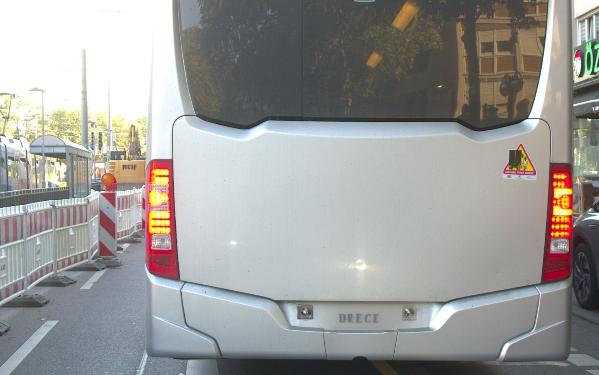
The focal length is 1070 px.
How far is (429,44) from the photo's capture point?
6.06 metres

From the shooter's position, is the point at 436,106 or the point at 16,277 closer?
the point at 436,106

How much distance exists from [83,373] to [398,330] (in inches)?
114

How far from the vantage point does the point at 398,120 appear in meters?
6.06

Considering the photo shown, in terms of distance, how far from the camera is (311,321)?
6066 millimetres

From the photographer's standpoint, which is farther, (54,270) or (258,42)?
(54,270)

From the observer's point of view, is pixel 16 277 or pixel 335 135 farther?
pixel 16 277

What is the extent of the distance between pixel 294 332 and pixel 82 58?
54486 millimetres

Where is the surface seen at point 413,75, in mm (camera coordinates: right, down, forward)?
(657, -609, 6040)

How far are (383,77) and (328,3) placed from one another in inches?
20.2

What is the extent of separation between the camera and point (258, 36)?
6.05 metres

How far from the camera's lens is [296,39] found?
19.8 feet

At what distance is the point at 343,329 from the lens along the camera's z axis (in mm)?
6042

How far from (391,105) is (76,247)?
32.0 feet

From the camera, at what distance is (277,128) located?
20.4 ft

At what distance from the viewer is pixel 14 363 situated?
832 cm

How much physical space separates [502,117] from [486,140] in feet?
0.54

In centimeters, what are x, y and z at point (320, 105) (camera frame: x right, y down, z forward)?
(13, -44, 607)

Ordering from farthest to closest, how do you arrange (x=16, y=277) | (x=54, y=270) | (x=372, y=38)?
(x=54, y=270)
(x=16, y=277)
(x=372, y=38)

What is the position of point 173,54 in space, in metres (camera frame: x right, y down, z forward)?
(-0.71, -0.73, 6.07)

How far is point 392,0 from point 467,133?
864 mm

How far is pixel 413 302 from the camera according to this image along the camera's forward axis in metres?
6.09

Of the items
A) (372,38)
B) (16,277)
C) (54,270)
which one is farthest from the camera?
(54,270)
